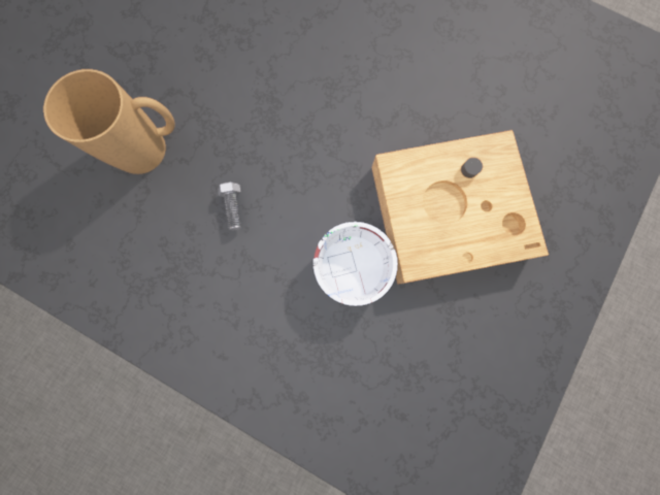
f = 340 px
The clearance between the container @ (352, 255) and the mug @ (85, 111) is 9 in.
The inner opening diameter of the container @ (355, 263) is 3 in.
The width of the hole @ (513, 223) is 1 in.
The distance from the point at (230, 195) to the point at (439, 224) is 10 in.
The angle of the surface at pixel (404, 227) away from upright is 90 deg.
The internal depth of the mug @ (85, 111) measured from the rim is 4 in.
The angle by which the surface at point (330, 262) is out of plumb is 90 deg.
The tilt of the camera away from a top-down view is 9 deg.
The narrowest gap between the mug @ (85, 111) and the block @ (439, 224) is 10 in.
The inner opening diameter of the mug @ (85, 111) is 3 in.
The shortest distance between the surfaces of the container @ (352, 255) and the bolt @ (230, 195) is 4 in.
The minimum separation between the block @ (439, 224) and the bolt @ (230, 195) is 7 in.
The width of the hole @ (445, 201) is 2 in.
